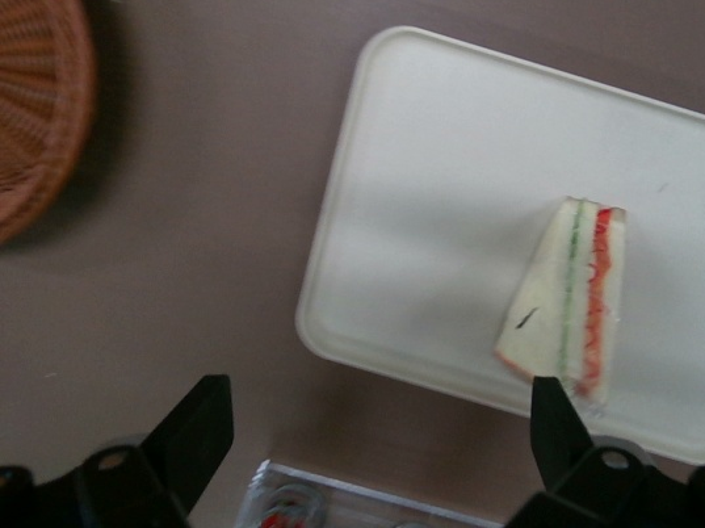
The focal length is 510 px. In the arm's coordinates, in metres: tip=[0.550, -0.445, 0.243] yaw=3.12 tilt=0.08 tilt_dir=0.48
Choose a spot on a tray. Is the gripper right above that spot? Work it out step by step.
Tray: at (433, 201)
Going straight down, the gripper lands at: (427, 224)
Gap right in the image ≈ 0.005 m
Gap up in the image ≈ 0.018 m
Image right, in the arm's axes = (cos(yaw), sin(yaw)) = (cos(3.12), sin(3.12)) = (-1.000, 0.022)
Image up, in the arm's axes = (-sin(yaw), cos(yaw)) = (-0.022, -1.000)
Move = gap right × image right + gap up × image up = 0.005 × (-1.000, 0.022) + 0.018 × (-0.022, -1.000) = (-0.005, -0.018) m
Goal = tip + move = (0.550, -0.445) + (-0.005, -0.018) = (0.545, -0.463) m
Length of the move = √((-0.005)² + (-0.018)²) = 0.019 m
Lined up (within 0.02 m)? 0.019 < 0.02, so yes
